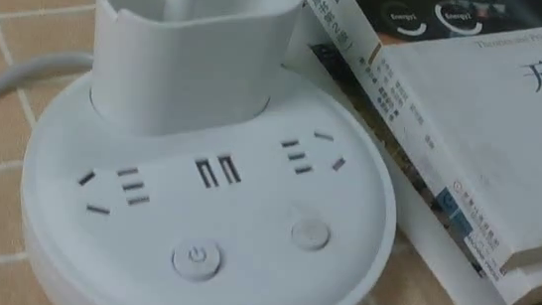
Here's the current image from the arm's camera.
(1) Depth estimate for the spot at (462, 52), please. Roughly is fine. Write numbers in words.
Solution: three hundred eighty-two millimetres
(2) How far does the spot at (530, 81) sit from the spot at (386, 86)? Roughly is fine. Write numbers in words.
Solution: sixty-one millimetres
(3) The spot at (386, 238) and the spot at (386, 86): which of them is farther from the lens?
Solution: the spot at (386, 86)
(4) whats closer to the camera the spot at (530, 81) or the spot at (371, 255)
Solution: the spot at (371, 255)
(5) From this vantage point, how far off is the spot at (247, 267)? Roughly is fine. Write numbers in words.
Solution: two hundred ninety-seven millimetres
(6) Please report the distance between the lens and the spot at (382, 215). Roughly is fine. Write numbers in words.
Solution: three hundred twenty-seven millimetres
